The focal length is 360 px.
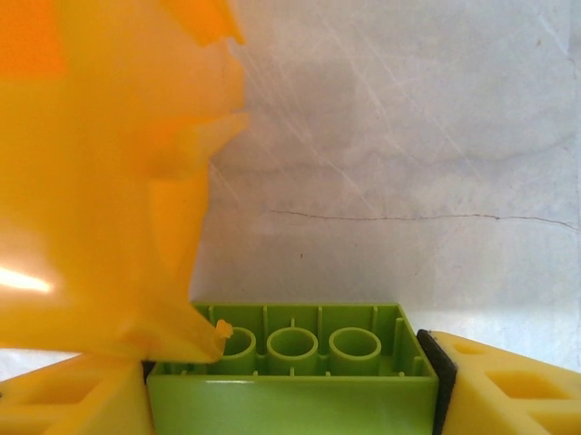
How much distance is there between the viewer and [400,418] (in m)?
0.076

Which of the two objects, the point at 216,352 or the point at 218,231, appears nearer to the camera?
the point at 216,352

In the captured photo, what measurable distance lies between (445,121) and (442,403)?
66mm

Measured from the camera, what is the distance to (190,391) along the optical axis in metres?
0.075

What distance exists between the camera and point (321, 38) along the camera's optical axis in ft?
0.277

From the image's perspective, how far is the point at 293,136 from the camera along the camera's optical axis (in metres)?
0.091

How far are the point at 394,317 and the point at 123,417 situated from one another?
0.068 m

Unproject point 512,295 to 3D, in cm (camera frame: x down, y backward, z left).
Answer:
(2.3, -10.4, -6.6)

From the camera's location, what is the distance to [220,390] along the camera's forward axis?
0.075 meters

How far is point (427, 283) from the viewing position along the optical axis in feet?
0.338

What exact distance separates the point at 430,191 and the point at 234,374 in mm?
68

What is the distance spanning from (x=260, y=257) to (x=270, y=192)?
0.019 m

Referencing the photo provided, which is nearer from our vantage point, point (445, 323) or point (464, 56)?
point (464, 56)

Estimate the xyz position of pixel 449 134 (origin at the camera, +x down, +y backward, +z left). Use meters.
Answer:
(-0.022, -0.090, -0.042)

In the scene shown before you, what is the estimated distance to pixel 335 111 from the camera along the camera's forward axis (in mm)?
89

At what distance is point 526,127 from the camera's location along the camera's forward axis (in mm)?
89

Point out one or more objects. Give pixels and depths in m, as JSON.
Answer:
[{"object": "green brick", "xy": [290, 367], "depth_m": 0.080}]
